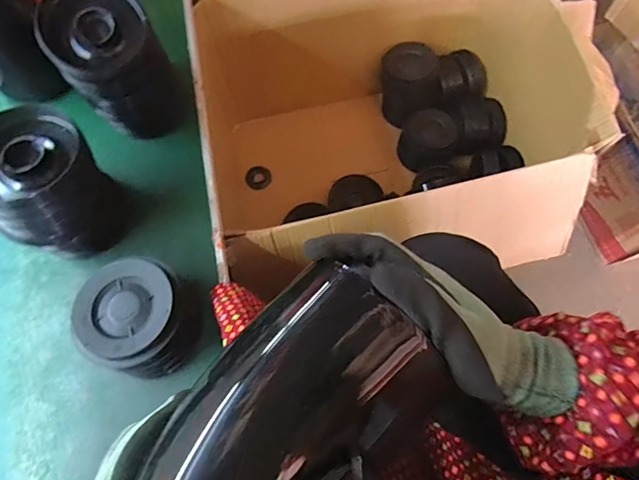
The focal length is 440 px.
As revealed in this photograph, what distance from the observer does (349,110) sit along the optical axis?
1075mm

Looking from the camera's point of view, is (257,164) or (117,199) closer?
(117,199)

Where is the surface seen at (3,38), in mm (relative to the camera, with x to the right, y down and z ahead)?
(-428, -273, 602)

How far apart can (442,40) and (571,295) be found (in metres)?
0.823

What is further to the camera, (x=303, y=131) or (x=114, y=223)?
(x=303, y=131)

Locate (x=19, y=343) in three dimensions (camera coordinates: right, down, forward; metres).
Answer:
(-0.374, 0.129, 0.554)

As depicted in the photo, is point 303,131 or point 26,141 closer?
point 26,141

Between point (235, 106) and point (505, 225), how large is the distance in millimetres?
654

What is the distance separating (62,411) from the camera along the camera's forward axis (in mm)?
525

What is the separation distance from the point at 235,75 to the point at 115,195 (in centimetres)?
48.1

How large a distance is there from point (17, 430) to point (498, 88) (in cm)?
103.7

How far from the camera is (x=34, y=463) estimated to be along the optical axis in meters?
0.506

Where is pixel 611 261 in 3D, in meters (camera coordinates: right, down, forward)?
(0.871, 0.065, 1.326)

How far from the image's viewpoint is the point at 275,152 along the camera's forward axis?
1.075 metres

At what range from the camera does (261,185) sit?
1064 mm

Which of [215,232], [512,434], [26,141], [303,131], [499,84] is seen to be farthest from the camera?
[303,131]

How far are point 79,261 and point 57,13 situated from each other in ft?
0.996

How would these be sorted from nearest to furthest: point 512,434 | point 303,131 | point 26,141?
point 512,434 → point 26,141 → point 303,131

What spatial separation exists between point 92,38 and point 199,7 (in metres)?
0.340

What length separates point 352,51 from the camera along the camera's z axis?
1.059 meters

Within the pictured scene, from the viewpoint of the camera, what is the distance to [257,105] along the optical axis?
105.4 centimetres

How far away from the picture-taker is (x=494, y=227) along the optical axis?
710mm

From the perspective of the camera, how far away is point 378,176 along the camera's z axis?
41.39 inches
